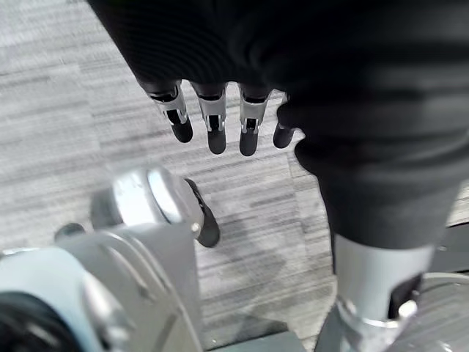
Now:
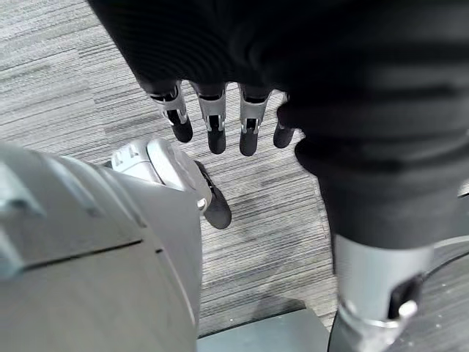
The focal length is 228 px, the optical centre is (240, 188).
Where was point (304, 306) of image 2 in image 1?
[286, 329]
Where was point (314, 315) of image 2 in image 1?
[296, 338]
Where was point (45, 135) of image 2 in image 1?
[37, 143]
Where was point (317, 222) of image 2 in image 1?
[302, 245]
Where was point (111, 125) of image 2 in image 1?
[107, 139]
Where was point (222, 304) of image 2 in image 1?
[206, 325]
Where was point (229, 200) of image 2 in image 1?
[218, 219]
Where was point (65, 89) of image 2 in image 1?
[63, 100]
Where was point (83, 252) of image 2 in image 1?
moved
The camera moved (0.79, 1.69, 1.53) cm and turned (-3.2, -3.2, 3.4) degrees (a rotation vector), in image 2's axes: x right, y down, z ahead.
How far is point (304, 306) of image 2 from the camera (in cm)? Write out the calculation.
Same point in image 1: (286, 329)
Lens distortion: small
Corrected for the turn = (286, 329) rotated by (3.2, 3.2, -3.4) degrees = (306, 310)
Parallax in y = 310 − 306 = 4 px, too small to triangulate
Depth ≈ 54.9 cm
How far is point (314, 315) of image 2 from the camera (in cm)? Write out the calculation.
Same point in image 1: (296, 338)
Lens distortion: small
Corrected for the turn = (296, 338) rotated by (3.2, 3.2, -3.4) degrees = (316, 319)
Parallax in y = 319 − 315 = 4 px, too small to triangulate
Depth ≈ 50.8 cm
